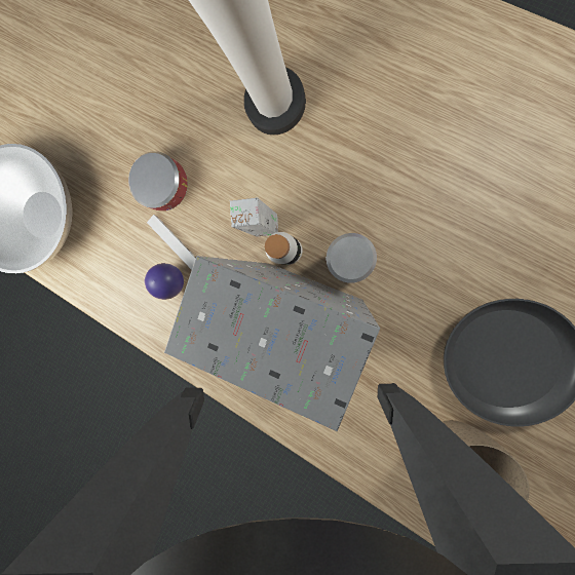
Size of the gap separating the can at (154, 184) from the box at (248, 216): 11.9 centimetres
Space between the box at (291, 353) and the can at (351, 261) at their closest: 1.8 centimetres
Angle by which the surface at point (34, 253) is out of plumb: 57°
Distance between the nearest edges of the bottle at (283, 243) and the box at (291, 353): 0.7 centimetres
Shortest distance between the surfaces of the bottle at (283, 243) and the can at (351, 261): 4.5 centimetres
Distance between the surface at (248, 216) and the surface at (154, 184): 19.9 centimetres
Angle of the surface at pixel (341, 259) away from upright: 90°
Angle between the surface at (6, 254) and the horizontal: 43°
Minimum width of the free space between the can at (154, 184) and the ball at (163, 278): 8.5 centimetres
